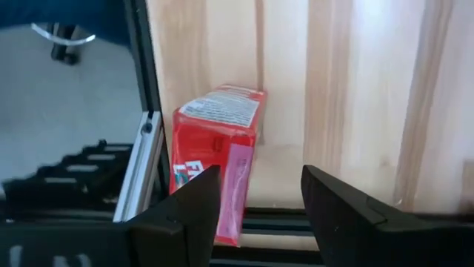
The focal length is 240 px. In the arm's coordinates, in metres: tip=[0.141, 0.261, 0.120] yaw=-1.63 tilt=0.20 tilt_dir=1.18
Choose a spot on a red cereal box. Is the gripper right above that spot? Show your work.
Red cereal box: pixel (215, 148)
Going straight down, the gripper lands at: (273, 120)
Error right in the image ≈ -0.024 m
Error up in the image ≈ 0.009 m, after correcting for the viewing angle (in raw pixels, the point is below the landing spot)
Image right, in the arm's axes = (cos(yaw), sin(yaw)) = (cos(-1.63), sin(-1.63)) = (-0.059, -0.998)
Image up, in the arm's axes = (-sin(yaw), cos(yaw)) = (0.998, -0.059)
Move = error right × image right + error up × image up = -0.024 × (-0.059, -0.998) + 0.009 × (0.998, -0.059) = (0.010, 0.023) m
Target = tip + move = (0.141, 0.261) + (0.010, 0.023) = (0.151, 0.284) m
Distance to move = √(0.010² + 0.023²) = 0.025 m
Lined up (within 0.02 m)? 0.025 ≥ 0.02, so no
